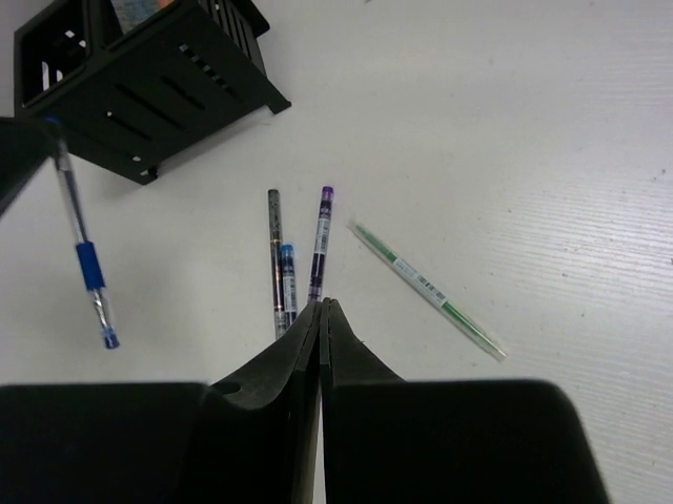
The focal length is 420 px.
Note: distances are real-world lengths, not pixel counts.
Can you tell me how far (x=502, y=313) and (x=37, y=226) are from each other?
0.531 metres

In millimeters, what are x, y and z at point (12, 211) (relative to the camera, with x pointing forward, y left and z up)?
(527, 419, 56)

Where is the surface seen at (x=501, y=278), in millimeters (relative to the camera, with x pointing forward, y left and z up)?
(289, -113, -16)

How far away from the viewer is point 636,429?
243 millimetres

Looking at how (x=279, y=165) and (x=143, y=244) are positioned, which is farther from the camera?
(x=143, y=244)

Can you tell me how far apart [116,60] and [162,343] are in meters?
0.242

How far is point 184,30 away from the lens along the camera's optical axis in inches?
11.41

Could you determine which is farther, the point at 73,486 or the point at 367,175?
the point at 367,175

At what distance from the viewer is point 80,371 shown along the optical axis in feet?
1.381

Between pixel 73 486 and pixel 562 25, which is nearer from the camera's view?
pixel 73 486

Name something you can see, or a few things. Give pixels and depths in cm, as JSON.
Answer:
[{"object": "green pen", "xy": [426, 289], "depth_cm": 30.3}, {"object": "purple pen", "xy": [320, 236], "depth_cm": 34.6}, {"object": "dark pen", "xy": [274, 236], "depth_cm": 36.3}, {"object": "short blue-capped pen", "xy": [287, 277], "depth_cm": 35.0}]

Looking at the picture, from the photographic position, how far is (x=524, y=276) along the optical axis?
283 millimetres

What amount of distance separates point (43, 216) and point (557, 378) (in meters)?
0.566

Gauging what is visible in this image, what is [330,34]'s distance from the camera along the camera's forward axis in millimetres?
391

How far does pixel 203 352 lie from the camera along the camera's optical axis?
0.369 meters

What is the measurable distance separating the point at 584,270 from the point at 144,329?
14.86 inches

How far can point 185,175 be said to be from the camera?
16.66 inches

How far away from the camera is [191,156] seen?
0.425 metres
